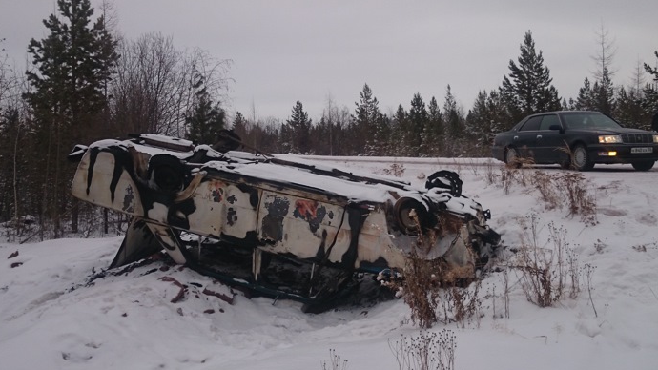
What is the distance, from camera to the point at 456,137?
139 feet

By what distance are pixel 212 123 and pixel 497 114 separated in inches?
818

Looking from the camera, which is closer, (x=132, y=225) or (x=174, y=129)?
(x=132, y=225)

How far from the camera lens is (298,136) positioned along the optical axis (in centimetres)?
5144

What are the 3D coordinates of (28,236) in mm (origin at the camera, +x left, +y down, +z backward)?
(10241, 1777, -17477)

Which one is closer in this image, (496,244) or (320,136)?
(496,244)

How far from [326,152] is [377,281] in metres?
42.2

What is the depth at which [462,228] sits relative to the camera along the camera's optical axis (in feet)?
17.8

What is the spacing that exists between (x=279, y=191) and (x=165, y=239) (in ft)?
5.32

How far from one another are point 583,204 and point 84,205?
18255 mm

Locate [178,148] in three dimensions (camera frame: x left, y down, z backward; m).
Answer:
(1.94, -0.48, -6.56)

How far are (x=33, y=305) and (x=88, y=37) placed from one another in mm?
20115

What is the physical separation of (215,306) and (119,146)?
239cm

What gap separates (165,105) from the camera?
1962cm

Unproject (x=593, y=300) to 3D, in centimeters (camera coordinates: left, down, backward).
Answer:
(-233, 102, -427)

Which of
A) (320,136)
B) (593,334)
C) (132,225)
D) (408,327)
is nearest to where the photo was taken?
(593,334)

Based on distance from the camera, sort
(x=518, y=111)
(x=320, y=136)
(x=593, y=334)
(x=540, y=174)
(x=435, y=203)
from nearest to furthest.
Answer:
(x=593, y=334) → (x=435, y=203) → (x=540, y=174) → (x=518, y=111) → (x=320, y=136)

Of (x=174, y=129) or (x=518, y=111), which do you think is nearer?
(x=174, y=129)

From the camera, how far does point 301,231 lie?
18.0 ft

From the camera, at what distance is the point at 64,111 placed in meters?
21.1

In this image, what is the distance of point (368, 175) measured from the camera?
648 cm

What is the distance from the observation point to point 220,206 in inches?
226

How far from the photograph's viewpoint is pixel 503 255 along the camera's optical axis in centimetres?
604
